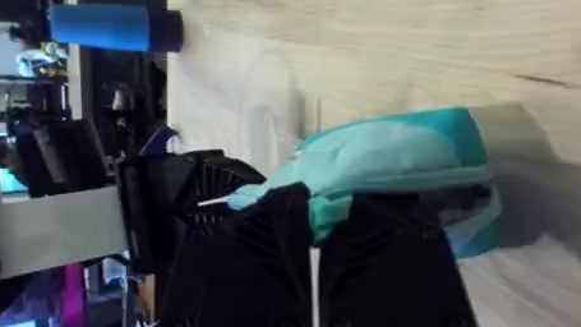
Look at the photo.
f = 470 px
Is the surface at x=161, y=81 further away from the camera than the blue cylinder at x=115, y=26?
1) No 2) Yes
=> 2) Yes
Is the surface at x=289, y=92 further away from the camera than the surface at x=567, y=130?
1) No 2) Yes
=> 2) Yes
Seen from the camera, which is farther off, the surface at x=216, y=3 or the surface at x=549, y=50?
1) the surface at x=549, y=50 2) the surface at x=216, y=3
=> 2) the surface at x=216, y=3
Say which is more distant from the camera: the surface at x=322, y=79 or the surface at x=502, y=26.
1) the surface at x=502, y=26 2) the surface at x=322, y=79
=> 2) the surface at x=322, y=79
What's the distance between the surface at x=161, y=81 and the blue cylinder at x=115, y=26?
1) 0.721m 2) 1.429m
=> 2) 1.429m
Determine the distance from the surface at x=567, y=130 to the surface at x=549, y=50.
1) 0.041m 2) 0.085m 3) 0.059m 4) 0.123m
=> 1) 0.041m
